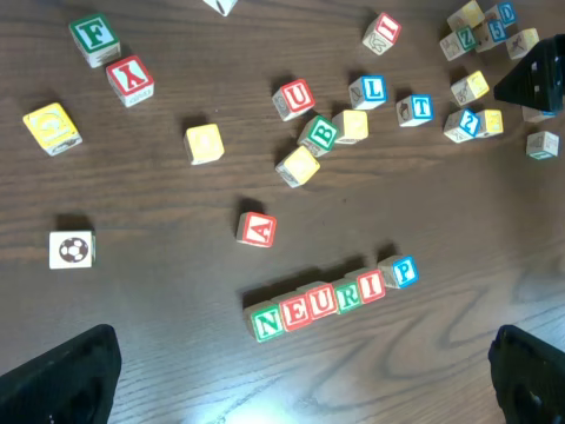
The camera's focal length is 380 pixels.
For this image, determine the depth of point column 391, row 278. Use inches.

17.1 inches

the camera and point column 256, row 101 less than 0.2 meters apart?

no

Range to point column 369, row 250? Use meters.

0.452 meters

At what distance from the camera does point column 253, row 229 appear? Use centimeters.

37.7 centimeters

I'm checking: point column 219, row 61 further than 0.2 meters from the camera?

yes

